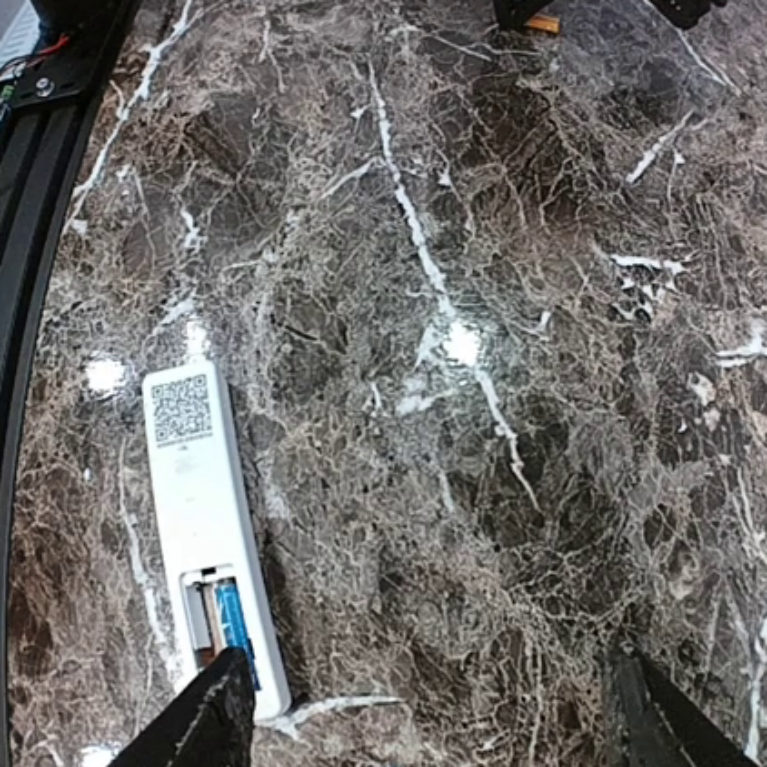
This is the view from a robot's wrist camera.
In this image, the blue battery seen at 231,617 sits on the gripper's left.
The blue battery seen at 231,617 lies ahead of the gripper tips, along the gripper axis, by 9.0 cm.
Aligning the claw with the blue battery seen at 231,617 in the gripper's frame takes 7.5 cm left and 9.2 cm down.
